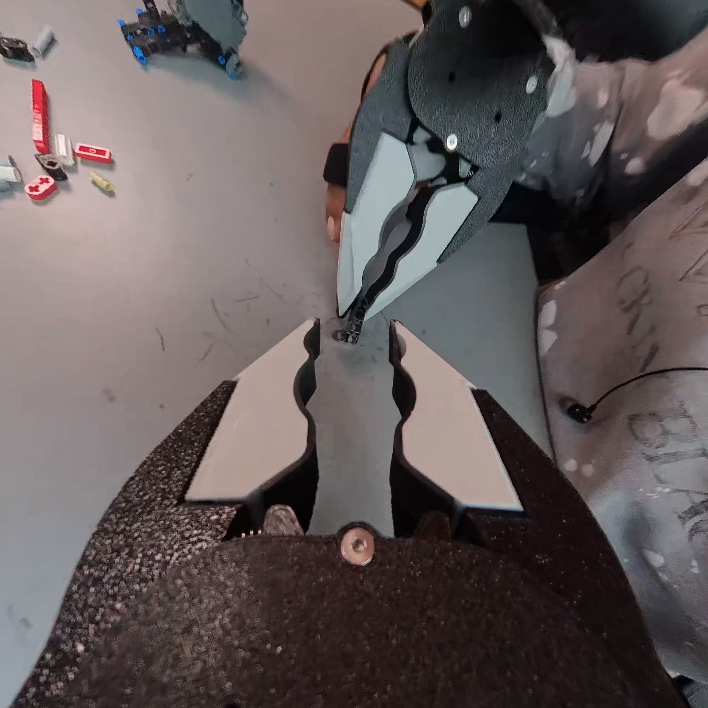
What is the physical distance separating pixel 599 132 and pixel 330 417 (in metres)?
0.329

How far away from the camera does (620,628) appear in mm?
46

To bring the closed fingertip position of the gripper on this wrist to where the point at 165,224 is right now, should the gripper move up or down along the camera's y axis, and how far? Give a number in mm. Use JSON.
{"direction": "up", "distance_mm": 66}

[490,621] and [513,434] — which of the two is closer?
[490,621]

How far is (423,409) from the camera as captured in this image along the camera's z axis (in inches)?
3.37

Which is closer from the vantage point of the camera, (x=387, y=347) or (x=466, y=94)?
(x=466, y=94)

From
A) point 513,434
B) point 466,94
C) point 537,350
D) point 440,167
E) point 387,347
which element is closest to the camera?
point 513,434

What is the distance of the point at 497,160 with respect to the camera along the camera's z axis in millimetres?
155

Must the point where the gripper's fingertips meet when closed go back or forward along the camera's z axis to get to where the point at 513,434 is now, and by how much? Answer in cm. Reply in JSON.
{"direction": "back", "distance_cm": 7.5}

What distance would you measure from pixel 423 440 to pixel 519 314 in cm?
24.9

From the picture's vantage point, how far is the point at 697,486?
0.164 metres

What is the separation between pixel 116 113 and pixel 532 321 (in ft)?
1.190

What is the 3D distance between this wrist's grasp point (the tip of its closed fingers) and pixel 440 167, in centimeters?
10.7

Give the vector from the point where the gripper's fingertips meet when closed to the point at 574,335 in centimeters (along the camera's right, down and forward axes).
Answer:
(18.1, -0.1, 9.2)

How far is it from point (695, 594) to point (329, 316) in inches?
10.56

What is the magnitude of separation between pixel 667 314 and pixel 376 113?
22.2cm

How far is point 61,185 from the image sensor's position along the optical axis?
171 millimetres

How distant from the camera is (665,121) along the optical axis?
232mm

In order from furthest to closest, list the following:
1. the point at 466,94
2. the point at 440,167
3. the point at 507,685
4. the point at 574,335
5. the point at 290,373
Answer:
the point at 574,335 > the point at 440,167 > the point at 466,94 > the point at 290,373 > the point at 507,685

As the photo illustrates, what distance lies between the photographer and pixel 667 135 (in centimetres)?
23.3

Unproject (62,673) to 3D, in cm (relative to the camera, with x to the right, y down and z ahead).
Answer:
(-4.0, 4.4, 4.1)

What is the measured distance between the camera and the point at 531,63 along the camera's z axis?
0.137 metres

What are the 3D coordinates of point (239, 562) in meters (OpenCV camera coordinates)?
(-0.019, 0.035, 0.049)

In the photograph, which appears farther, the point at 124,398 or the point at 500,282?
the point at 500,282

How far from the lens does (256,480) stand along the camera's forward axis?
66mm

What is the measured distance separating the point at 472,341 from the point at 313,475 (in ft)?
0.659

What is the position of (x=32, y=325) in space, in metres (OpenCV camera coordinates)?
(-0.154, -0.014, 0.142)
